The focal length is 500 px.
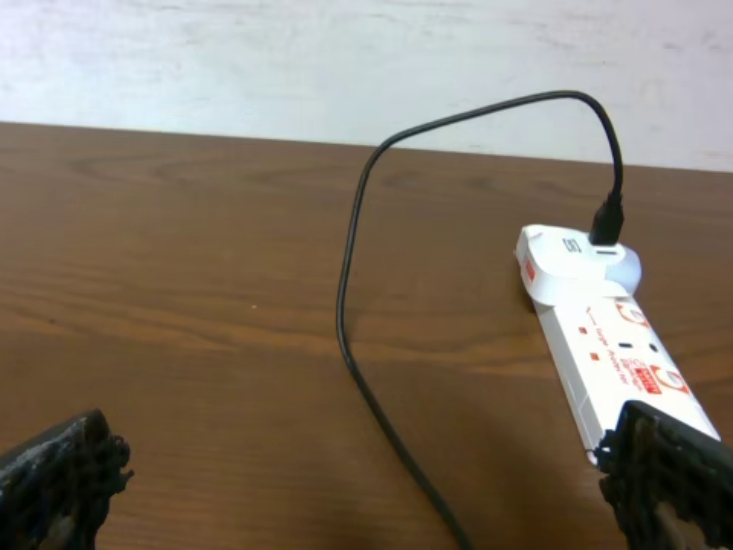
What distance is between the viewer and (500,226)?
0.442m

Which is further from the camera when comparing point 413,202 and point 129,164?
point 129,164

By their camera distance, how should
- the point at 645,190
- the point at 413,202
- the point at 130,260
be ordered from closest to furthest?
the point at 130,260 < the point at 413,202 < the point at 645,190

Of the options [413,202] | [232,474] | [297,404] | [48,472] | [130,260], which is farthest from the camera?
[413,202]

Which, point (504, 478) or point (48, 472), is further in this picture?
point (504, 478)

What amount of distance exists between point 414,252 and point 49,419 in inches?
10.67

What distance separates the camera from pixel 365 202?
47.1 centimetres

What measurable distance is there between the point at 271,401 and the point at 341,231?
7.33 inches

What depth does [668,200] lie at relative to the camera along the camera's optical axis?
19.50 inches

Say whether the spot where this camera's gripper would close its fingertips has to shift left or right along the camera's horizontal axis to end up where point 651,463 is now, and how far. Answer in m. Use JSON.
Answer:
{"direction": "right", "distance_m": 0.050}

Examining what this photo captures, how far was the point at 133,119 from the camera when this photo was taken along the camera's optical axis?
0.579 metres

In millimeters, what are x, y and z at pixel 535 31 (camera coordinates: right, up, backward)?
(173, 250, -510)

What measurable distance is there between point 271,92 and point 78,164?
21.9 centimetres

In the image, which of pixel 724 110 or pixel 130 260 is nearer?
pixel 130 260

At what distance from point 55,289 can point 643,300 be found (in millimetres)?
428

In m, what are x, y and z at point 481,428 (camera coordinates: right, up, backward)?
(0.062, -0.083, -0.271)

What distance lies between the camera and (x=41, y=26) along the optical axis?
522mm

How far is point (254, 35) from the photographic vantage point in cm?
52.3

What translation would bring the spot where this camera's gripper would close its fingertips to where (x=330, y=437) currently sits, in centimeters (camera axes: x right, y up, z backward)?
(-1.6, -5.1, -16.6)

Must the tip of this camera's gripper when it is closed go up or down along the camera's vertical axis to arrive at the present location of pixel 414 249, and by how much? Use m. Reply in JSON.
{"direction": "up", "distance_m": 0.055}

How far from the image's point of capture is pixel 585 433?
26.7 centimetres

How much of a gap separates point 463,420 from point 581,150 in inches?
16.93

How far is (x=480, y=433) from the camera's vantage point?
10.59 inches

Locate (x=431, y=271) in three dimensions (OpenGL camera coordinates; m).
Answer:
(0.050, 0.003, -0.385)

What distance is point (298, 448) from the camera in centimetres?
25.4

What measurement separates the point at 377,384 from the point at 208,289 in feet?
0.480

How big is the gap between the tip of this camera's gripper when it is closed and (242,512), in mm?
159
